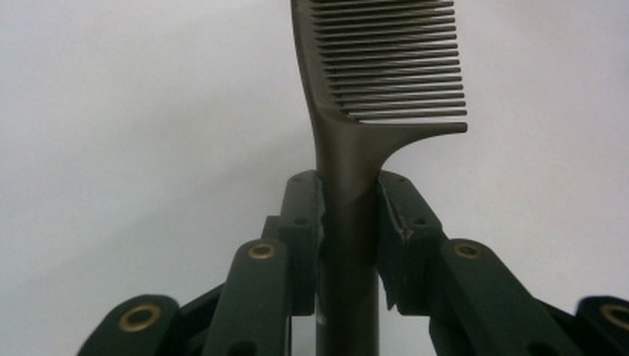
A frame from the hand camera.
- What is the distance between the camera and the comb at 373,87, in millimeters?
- 93 mm
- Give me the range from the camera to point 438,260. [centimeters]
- 7 cm
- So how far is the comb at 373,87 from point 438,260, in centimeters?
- 5 cm
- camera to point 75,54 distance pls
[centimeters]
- 20 cm
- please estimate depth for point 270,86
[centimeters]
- 21 cm
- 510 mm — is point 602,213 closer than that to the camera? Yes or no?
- yes
